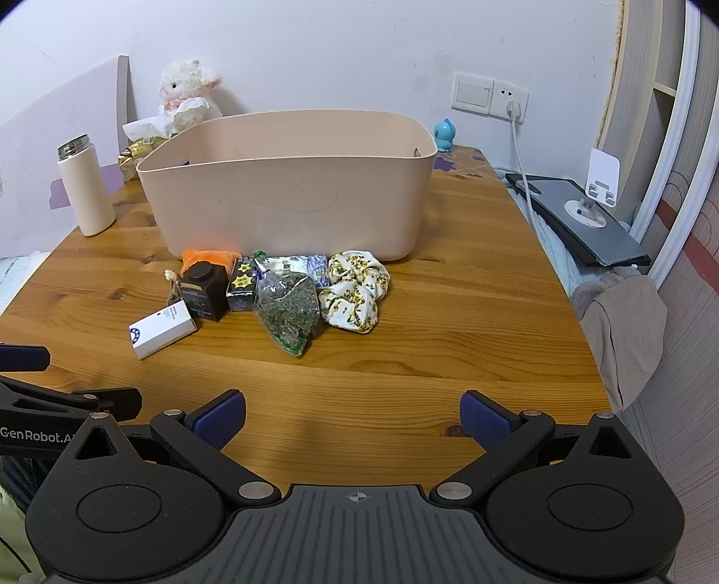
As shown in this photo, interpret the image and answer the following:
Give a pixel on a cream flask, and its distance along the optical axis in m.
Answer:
[85,189], 0.346 m

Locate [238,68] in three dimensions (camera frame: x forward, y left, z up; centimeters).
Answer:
(57.3, 26.4, 55.9)

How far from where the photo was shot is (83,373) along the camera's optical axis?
232 millimetres

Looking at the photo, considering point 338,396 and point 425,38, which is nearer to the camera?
point 338,396

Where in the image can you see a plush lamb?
(188, 90)

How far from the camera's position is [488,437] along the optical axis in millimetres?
104

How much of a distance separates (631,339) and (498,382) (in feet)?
1.254

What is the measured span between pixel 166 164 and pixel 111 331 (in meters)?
0.202

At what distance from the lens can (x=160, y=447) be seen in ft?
0.250

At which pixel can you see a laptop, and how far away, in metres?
(579, 224), 0.528 metres

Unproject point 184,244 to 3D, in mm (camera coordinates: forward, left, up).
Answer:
(309, 175, 73)

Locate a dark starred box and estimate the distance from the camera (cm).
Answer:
(242, 285), 28.1 cm

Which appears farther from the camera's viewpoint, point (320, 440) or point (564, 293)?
point (564, 293)

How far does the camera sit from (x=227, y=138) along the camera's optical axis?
0.401 m

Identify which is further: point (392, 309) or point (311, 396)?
point (392, 309)

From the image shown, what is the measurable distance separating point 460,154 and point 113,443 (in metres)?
0.726

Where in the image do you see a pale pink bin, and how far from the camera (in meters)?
(287, 189), 0.265 meters

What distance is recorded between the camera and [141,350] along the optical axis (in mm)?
244

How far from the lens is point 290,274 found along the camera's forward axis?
0.918ft

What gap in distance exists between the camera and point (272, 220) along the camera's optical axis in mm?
289

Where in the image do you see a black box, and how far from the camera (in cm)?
(205, 289), 25.4 cm

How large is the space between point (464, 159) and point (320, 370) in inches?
21.97

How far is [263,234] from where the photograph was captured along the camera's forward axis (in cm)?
30.0
